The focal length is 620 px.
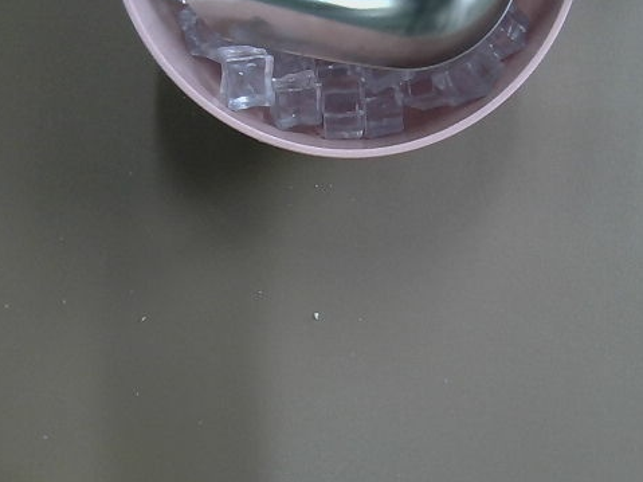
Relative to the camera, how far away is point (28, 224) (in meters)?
0.365

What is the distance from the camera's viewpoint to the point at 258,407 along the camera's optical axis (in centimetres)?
36.3

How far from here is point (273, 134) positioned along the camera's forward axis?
269 mm

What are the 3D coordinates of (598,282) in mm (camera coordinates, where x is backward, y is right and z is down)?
(-356, 162, 24)

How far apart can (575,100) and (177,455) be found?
310 millimetres

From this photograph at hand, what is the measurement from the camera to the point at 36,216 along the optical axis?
0.365 m

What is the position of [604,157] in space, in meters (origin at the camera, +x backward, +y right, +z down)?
(-0.355, 0.166, -0.049)

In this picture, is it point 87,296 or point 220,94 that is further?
point 87,296

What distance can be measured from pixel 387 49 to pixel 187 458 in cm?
25.3

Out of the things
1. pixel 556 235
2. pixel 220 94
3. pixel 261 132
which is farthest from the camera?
pixel 556 235

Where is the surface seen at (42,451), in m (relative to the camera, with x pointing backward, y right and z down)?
(-0.366, -0.160, 0.121)

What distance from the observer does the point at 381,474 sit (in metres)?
0.361

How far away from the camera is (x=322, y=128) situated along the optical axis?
0.307m

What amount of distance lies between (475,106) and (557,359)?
170 mm

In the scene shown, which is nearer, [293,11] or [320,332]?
[293,11]

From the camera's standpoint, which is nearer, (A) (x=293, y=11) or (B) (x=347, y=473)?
(A) (x=293, y=11)

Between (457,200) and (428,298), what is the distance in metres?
0.060

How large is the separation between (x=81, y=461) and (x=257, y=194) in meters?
0.184

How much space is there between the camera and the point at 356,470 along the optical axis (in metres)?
0.361

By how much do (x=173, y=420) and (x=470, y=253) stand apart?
198 millimetres

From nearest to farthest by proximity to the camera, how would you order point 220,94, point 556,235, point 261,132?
point 261,132 → point 220,94 → point 556,235

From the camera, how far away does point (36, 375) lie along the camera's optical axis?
14.40 inches

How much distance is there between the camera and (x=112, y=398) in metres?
0.365
